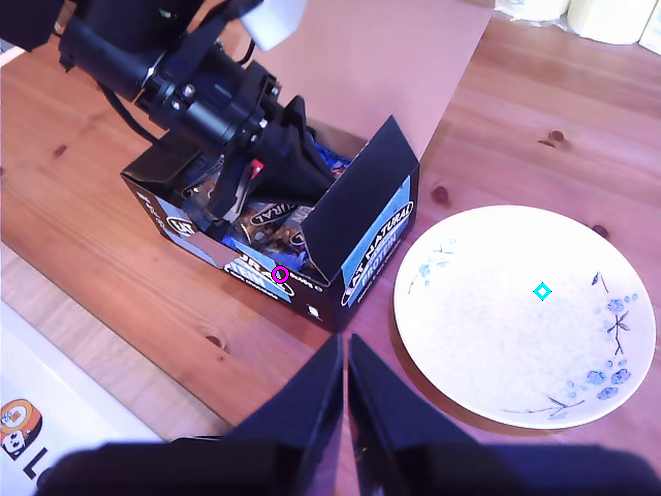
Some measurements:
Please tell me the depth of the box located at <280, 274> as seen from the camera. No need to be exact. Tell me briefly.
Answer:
The estimated depth of the box located at <280, 274> from the camera is 37 cm.
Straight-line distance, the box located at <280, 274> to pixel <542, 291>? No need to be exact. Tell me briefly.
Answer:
The distance of the box located at <280, 274> from pixel <542, 291> is about 22 cm.
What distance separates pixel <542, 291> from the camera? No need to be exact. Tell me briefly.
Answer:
The distance from the camera to pixel <542, 291> is 40 cm.
